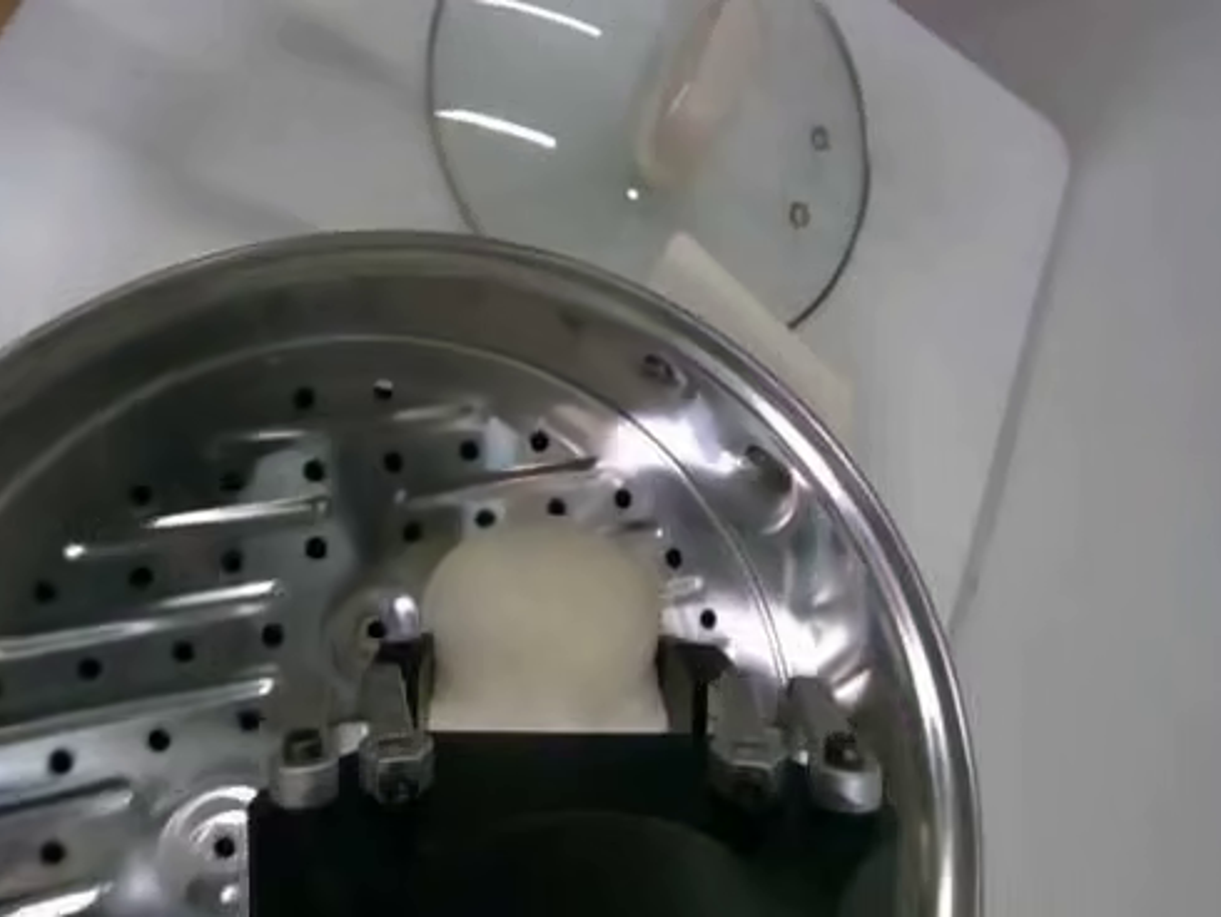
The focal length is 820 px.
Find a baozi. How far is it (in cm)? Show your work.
Pixel: (544, 624)
Opposite edges: (435, 632), (659, 622)
Size in the image = sqrt((659 - 435)^2 + (632 - 622)^2) = 224 px
Physical size: about 6.4 cm
Distance from the camera = focal length * physical size / size in the image = 820 * 6.4 / 224 = 23.4 cm
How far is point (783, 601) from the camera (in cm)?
26.0
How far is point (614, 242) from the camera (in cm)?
44.9
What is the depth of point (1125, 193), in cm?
53.5
